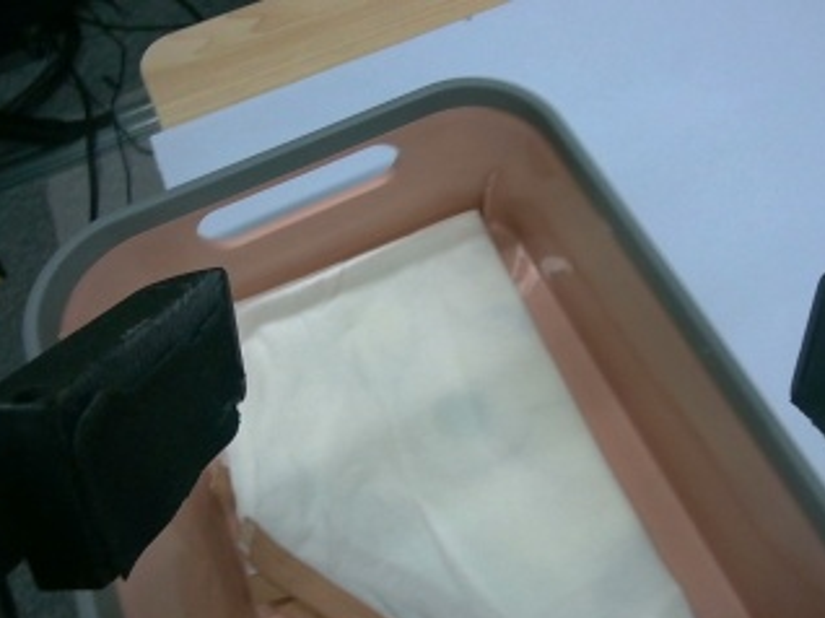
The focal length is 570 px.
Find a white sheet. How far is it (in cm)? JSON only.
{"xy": [406, 419], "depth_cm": 24.8}
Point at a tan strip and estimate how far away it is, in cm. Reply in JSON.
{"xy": [278, 575], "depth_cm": 22.5}
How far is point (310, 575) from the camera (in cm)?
22.5
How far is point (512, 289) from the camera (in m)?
0.269
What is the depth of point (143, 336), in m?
0.066
